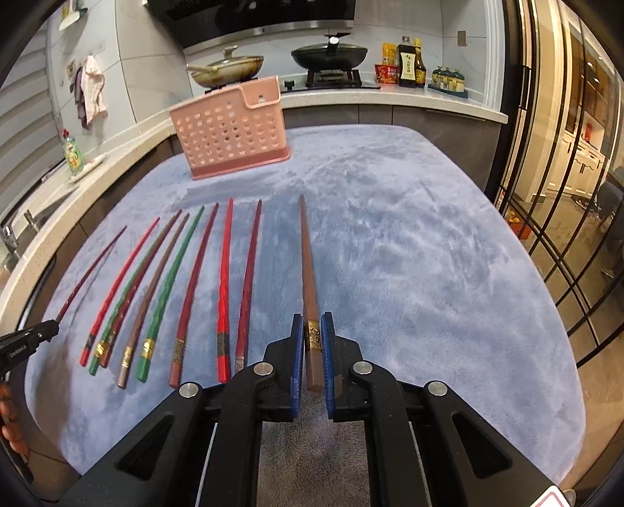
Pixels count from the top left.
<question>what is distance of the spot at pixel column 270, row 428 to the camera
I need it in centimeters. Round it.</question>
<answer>About 12 centimeters</answer>
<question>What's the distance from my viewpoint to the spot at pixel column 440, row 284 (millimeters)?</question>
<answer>About 179 millimeters</answer>
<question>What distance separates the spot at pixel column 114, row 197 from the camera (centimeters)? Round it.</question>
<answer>About 45 centimeters</answer>
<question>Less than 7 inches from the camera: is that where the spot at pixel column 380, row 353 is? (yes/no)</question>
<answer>Yes</answer>
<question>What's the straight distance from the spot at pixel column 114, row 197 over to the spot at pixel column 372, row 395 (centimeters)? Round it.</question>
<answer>About 69 centimeters</answer>
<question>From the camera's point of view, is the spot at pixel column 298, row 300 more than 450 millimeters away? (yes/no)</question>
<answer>No</answer>
